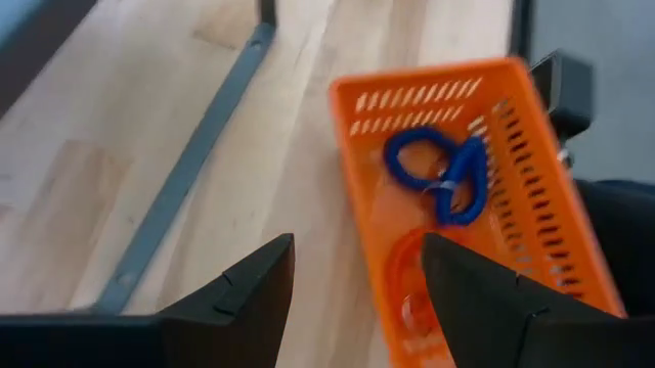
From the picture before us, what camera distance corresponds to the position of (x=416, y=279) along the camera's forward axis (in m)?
0.206

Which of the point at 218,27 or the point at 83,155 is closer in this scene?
the point at 83,155

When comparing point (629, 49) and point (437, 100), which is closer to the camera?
point (437, 100)

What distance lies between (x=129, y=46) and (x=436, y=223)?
236 millimetres

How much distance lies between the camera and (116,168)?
7.88 inches

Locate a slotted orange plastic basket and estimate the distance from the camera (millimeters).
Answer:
(537, 204), 189 millimeters

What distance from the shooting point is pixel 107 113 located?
0.208 meters

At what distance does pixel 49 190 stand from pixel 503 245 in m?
0.281

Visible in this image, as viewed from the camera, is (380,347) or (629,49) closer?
(380,347)

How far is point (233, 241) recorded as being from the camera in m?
0.198

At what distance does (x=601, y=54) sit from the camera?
1.193 meters

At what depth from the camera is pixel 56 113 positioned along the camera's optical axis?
0.668ft

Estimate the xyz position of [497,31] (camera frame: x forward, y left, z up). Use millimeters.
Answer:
(267, -137, 127)

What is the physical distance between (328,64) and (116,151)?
15.1cm

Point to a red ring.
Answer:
[409, 276]

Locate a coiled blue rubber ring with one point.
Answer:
(440, 176)

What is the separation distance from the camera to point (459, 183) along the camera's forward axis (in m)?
0.211

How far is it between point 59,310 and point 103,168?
0.082 meters

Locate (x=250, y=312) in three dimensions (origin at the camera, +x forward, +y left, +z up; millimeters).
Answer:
(64, 15, -24)

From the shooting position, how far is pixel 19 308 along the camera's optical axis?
0.175 metres
